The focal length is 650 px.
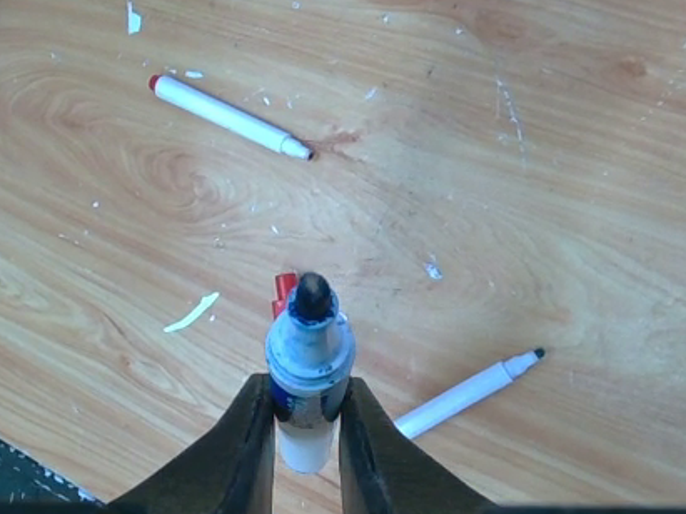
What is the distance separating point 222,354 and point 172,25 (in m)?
0.149

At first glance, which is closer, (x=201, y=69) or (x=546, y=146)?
(x=546, y=146)

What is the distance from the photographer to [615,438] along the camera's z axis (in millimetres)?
238

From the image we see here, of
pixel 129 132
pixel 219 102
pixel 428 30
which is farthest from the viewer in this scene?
pixel 129 132

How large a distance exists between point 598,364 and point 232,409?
0.166m

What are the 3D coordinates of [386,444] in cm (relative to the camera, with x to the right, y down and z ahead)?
(0.7, 3.0, 10.1)

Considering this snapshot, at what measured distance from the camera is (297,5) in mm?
275

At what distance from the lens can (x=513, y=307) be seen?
0.817ft

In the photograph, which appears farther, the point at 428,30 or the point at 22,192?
the point at 22,192

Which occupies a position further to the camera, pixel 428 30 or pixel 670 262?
pixel 428 30

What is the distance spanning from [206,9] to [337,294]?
5.42 inches

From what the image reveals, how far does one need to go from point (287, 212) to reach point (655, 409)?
16.1cm

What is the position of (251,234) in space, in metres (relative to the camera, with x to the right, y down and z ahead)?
(-0.040, -0.010, 0.284)

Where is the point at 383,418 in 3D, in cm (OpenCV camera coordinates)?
(0.7, 2.9, 11.5)

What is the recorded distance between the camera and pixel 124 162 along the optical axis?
30.4 centimetres

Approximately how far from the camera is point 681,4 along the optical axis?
0.758ft

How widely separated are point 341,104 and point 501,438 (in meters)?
0.148

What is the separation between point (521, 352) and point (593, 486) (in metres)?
0.056

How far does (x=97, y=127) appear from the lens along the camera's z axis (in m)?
0.308

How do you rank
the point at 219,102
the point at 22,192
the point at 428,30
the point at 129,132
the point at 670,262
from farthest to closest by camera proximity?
the point at 22,192 → the point at 129,132 → the point at 219,102 → the point at 428,30 → the point at 670,262

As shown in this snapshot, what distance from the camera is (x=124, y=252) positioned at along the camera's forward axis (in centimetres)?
30.5

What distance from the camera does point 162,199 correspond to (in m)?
0.297

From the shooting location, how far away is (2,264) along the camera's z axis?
32.9 cm
